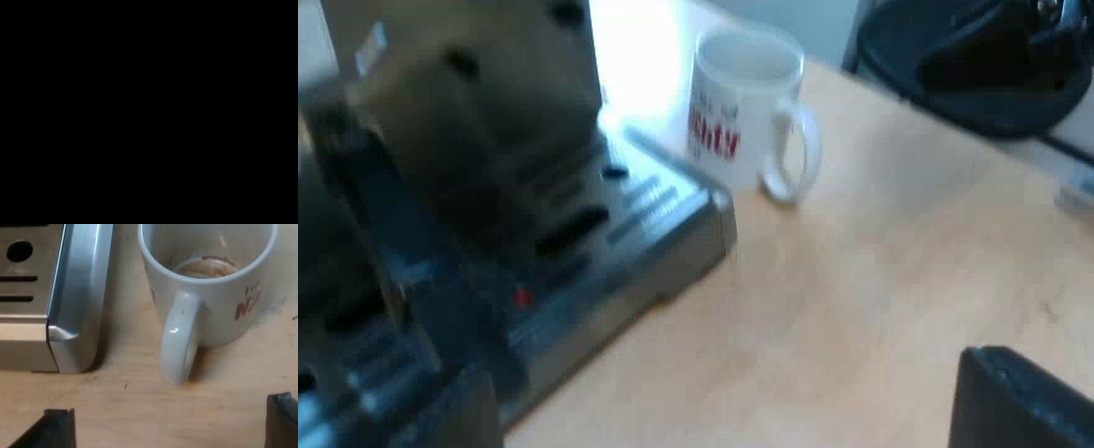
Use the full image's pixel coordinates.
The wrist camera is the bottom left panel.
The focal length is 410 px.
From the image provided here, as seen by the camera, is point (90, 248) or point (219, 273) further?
point (219, 273)

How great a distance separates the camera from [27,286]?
11.01 inches

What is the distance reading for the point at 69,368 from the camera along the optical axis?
0.29 metres

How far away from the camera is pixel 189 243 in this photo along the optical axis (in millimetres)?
307

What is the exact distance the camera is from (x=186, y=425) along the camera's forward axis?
28.7 cm

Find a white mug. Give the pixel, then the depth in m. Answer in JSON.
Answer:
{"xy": [207, 313], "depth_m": 0.253}

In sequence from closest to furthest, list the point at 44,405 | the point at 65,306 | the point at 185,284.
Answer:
the point at 185,284
the point at 65,306
the point at 44,405

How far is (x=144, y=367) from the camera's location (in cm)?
30.8

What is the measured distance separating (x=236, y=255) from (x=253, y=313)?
0.05 m

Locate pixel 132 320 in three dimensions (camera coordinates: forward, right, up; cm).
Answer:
(32.6, -1.3, 1.3)

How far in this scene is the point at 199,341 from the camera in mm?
292

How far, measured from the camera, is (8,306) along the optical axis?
0.900ft

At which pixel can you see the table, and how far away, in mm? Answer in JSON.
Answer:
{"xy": [141, 439], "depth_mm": 286}

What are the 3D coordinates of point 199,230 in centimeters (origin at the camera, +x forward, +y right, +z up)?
(29.7, 3.7, 7.6)

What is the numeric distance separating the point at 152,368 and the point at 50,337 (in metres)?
0.08

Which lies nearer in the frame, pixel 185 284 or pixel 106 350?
pixel 185 284

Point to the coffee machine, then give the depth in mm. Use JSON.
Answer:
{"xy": [81, 272], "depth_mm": 285}

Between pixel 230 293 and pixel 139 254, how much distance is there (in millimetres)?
136

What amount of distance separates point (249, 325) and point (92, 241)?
0.13 meters

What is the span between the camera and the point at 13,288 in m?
0.28
